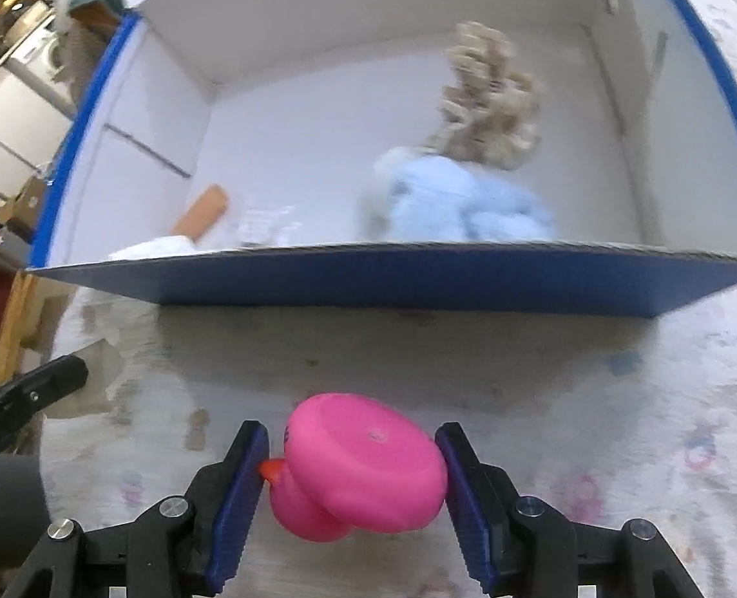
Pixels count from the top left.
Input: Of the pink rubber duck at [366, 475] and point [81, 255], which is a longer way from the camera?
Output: Point [81, 255]
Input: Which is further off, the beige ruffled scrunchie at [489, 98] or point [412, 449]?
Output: The beige ruffled scrunchie at [489, 98]
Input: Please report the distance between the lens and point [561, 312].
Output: ~17.9 cm
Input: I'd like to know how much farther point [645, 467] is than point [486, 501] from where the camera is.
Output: ~6.6 cm
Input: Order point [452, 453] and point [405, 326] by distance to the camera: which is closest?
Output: Point [452, 453]
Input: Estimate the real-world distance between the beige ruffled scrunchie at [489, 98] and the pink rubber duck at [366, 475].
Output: ~18.4 cm
